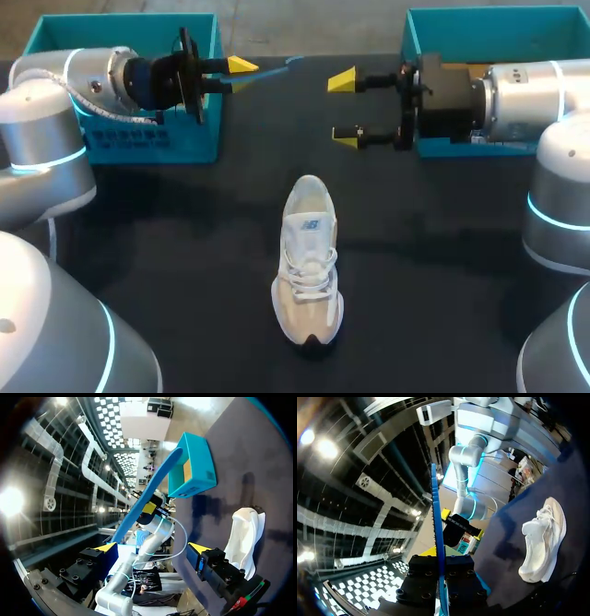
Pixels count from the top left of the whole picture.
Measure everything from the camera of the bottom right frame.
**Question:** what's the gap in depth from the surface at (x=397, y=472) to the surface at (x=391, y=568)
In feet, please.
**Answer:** 4.5 ft

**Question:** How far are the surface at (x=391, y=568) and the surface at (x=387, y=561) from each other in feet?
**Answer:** 2.6 ft

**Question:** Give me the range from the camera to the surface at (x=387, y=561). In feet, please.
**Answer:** 22.0 ft

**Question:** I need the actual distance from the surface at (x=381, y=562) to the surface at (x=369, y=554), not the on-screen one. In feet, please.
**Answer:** 5.9 ft

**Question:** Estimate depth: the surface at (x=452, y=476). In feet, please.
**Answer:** 6.8 ft

